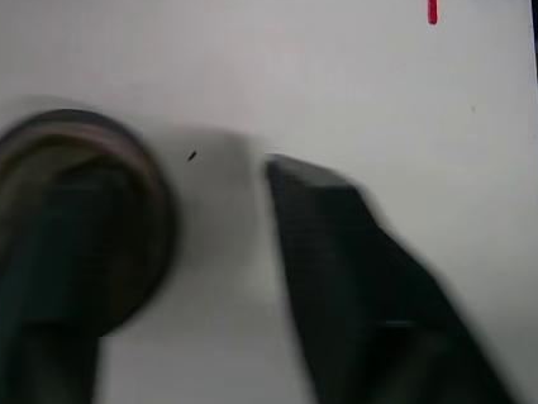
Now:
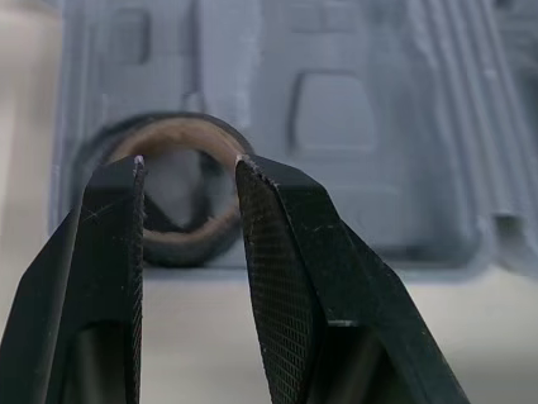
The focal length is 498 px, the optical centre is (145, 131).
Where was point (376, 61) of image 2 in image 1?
out of view
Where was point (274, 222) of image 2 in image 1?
on the gripper
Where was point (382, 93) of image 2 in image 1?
out of view
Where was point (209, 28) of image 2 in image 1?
out of view
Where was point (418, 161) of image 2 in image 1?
out of view
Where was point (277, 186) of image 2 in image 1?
on the gripper
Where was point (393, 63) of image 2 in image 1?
out of view
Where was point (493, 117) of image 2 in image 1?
out of view
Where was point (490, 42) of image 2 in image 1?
out of view
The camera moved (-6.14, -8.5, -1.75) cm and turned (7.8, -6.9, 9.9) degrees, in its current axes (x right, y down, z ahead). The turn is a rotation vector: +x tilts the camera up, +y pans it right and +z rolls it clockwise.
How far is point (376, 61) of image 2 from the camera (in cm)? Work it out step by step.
Same point in image 1: out of view, so can't triangulate
Depth ~ 16.6 cm
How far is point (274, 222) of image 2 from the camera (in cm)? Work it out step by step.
Same point in image 1: it moves with the camera, so can't triangulate
Depth ~ 7.5 cm
